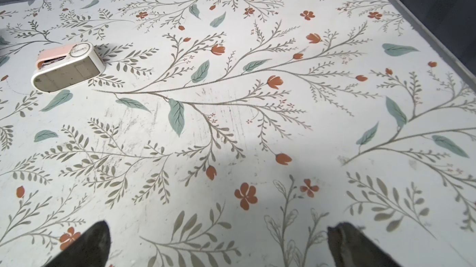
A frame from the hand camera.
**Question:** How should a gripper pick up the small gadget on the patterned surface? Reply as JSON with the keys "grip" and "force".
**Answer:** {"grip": "close the fingers on two opposite sides of its body", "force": "gentle but firm, so it isn't scratched or dropped"}

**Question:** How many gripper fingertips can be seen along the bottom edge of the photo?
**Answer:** Two

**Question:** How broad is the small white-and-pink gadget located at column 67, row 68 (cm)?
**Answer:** ~4.0 cm

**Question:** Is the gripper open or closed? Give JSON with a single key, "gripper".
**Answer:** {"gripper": "open"}

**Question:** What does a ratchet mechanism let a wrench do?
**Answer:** Turn a fastener one way without being repositioned

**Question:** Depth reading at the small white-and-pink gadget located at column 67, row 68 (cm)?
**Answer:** ~22.8 cm

